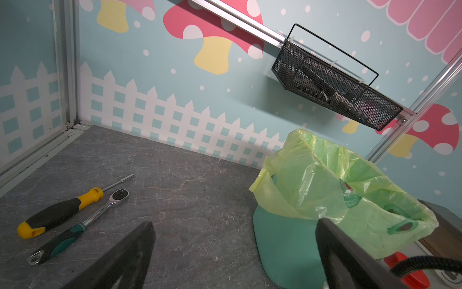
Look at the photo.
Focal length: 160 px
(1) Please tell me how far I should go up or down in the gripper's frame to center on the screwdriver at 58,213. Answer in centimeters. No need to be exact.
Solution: down 13
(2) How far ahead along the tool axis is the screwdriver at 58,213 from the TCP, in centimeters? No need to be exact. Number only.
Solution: 12
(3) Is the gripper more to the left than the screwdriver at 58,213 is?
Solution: nope
